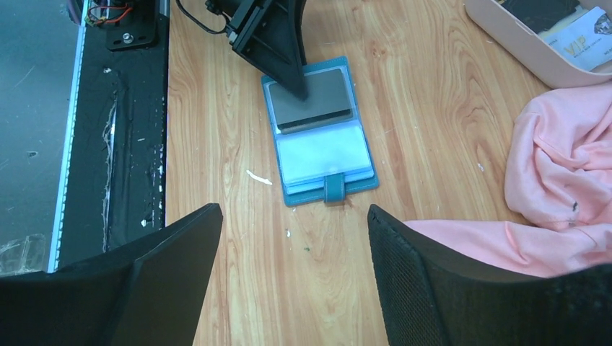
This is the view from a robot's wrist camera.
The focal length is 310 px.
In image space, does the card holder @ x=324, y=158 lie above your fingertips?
Yes.
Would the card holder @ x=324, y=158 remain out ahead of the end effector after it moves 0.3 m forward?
No.
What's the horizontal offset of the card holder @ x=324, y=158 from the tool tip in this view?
Estimate: 28 mm right.
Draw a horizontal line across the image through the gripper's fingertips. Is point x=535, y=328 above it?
No.
